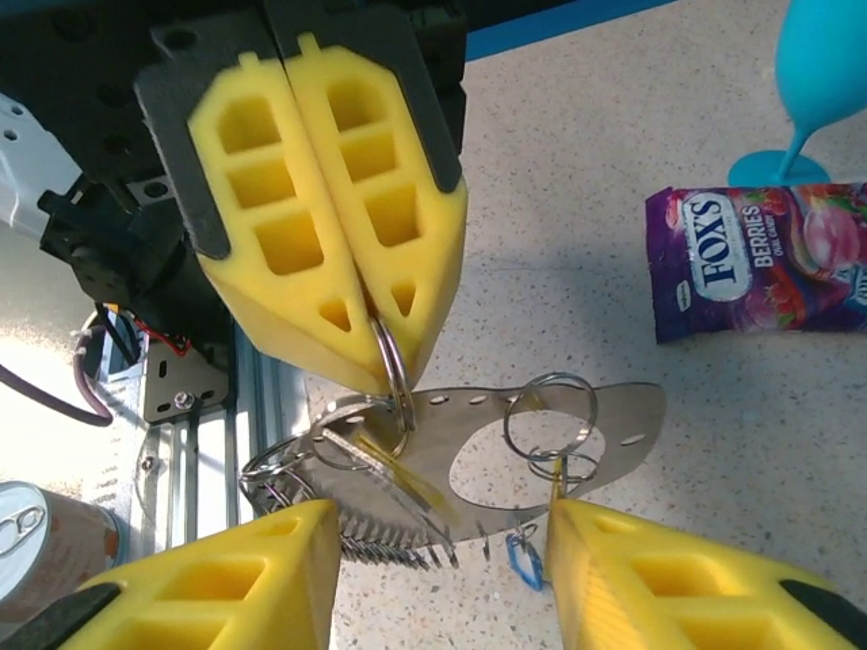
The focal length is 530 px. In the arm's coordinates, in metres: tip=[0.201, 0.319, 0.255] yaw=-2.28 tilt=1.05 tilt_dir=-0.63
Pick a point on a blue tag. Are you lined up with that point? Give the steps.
Blue tag: pixel (522, 557)
Spot straight below the gripper: (503, 630)
Offset right in the image ≈ 0.014 m
Offset up in the image ≈ 0.038 m
Image right, in the arm's axes = (cos(yaw), sin(yaw)) = (cos(-2.28), sin(-2.28)) = (-0.651, -0.759)
Image up, in the arm's axes = (-sin(yaw), cos(yaw)) = (0.759, -0.651)
Move = offset right · image right + offset up · image up = 0.014 · (-0.651, -0.759) + 0.038 · (0.759, -0.651) = (0.020, -0.035) m
New position = tip + move = (0.201, 0.319) + (0.020, -0.035) = (0.221, 0.284) m
Distance to move = √(0.020² + (-0.035)²) = 0.040 m
Lined up (within 0.02 m)? 0.040 ≥ 0.02, so no
